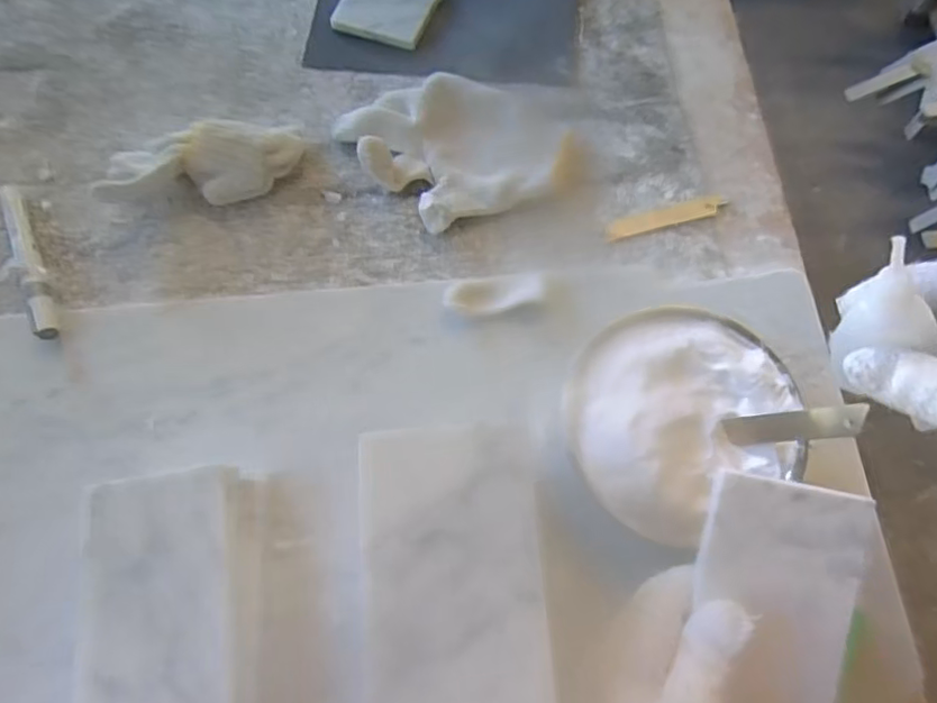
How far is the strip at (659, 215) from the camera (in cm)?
50.2
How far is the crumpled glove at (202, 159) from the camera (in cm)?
47.6
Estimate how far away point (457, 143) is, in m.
0.487
